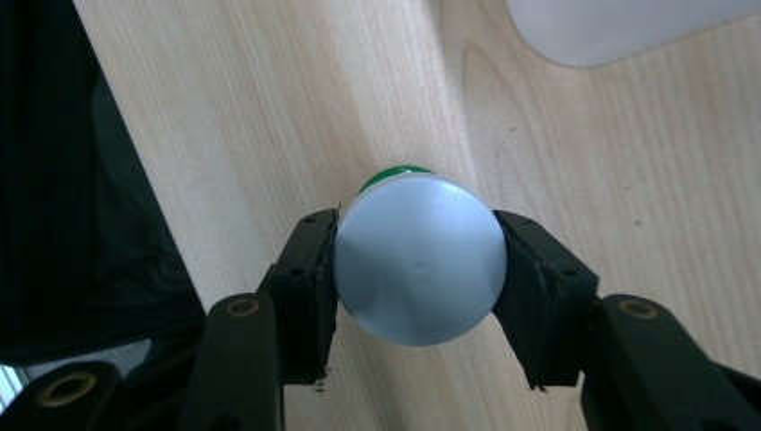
**Before I do anything, I need to know how wide the round white lid @ (419, 259) is.
[a] 1.5 inches
[b] 0.8 inches
[c] 0.4 inches**
[a] 1.5 inches

**Which one is more in the foreground, the round white lid @ (419, 259) or the box @ (620, 22)?
[a] the box
[b] the round white lid**
[b] the round white lid

